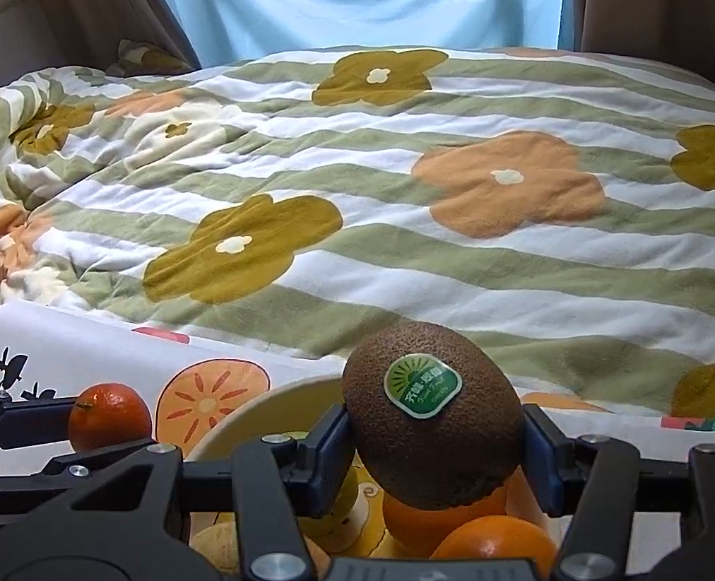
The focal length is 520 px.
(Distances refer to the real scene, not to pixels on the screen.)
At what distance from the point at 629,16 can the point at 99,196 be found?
4.194 feet

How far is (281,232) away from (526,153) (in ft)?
1.32

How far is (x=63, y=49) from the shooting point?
151.1 centimetres

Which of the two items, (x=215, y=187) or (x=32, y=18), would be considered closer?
(x=215, y=187)

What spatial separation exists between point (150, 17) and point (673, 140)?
61.76 inches

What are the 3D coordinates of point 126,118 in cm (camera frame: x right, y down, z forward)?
(-56.6, -40.5, 113.3)

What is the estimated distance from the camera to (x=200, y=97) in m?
1.17

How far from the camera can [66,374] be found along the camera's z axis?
15.19 inches

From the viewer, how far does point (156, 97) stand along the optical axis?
3.903 ft

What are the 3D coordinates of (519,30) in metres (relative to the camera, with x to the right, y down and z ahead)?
(0.438, -0.741, 1.310)

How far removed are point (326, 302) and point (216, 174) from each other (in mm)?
451

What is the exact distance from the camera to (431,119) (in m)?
0.92

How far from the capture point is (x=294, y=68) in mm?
1184

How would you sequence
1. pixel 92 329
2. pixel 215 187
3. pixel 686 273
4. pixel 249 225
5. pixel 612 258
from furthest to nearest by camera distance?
pixel 215 187
pixel 249 225
pixel 612 258
pixel 686 273
pixel 92 329

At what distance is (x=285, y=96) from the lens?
43.86 inches

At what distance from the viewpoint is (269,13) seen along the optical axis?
146.4 centimetres

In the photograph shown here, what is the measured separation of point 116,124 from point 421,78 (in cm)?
72.1

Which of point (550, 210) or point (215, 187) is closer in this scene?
point (550, 210)

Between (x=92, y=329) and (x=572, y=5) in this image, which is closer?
(x=92, y=329)

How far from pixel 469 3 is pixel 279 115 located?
2.229ft

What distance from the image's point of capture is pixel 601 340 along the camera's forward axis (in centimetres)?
51.6

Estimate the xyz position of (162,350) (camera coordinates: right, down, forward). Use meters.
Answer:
(-0.152, 0.046, 0.388)

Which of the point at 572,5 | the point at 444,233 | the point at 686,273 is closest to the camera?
the point at 686,273
